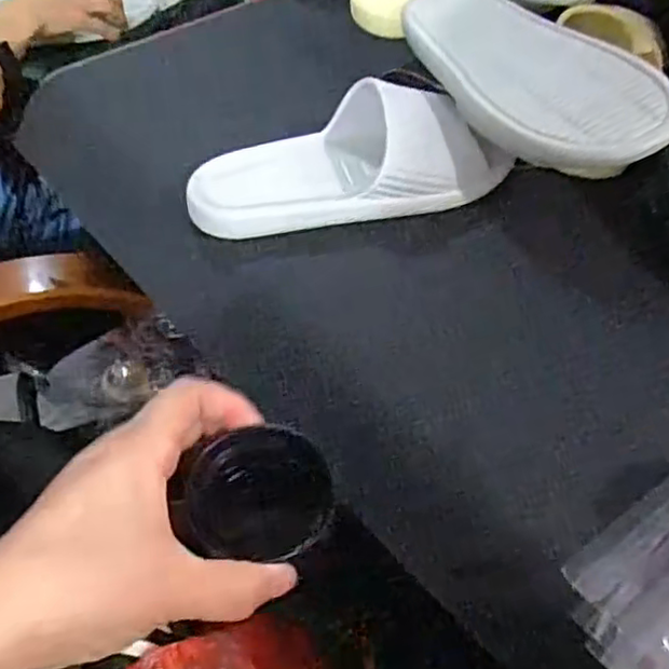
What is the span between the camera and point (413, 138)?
0.510 m

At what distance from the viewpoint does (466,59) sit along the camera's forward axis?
0.512 m

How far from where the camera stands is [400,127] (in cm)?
50.8

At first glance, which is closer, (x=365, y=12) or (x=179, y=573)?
(x=179, y=573)

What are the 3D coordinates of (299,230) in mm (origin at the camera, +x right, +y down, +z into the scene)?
(-26, -76, 514)

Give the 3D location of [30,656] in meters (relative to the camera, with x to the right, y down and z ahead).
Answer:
(-0.097, 0.103, 0.224)

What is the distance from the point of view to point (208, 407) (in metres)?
0.305

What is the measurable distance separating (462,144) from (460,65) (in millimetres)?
56

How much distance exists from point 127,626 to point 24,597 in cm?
3.5

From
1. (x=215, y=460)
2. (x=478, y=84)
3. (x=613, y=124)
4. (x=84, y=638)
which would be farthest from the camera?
(x=478, y=84)

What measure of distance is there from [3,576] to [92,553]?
2.8 centimetres

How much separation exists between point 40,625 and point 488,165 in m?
0.426

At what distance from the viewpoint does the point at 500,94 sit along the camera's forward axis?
0.485m

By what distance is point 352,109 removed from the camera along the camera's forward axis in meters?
0.538

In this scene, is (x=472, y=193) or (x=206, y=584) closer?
(x=206, y=584)

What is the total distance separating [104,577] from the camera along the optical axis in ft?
0.786

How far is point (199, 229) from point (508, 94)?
9.35 inches

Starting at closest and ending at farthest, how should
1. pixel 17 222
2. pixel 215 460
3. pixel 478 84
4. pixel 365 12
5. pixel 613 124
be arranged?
pixel 215 460, pixel 613 124, pixel 478 84, pixel 365 12, pixel 17 222

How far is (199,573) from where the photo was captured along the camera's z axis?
25.4 cm

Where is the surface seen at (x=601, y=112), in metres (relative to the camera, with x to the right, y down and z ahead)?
(0.173, -0.144, 0.455)

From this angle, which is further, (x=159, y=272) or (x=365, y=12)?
(x=365, y=12)

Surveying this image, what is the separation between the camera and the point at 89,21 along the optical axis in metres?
0.819
